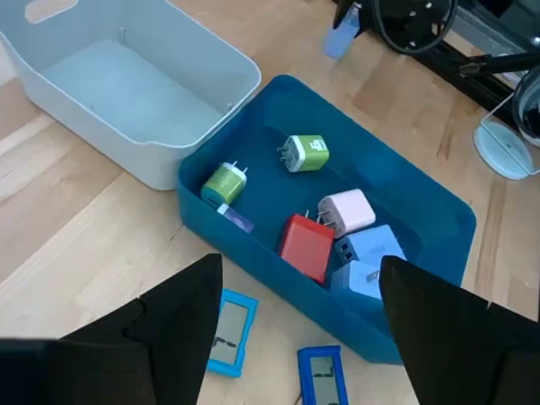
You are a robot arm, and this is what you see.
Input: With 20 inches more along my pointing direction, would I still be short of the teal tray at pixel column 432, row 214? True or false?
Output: False.
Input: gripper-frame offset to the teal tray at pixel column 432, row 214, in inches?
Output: right by 6.8, down by 3.6, forward by 11.0
